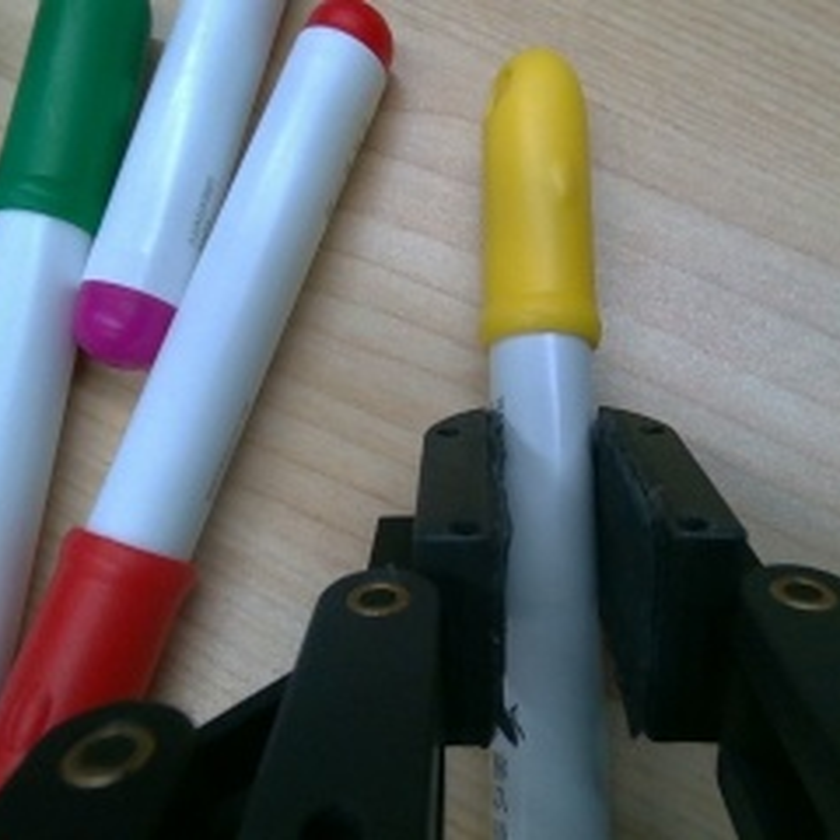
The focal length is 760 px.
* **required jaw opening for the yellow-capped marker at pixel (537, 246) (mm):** 13
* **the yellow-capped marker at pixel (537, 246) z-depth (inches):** 3.6
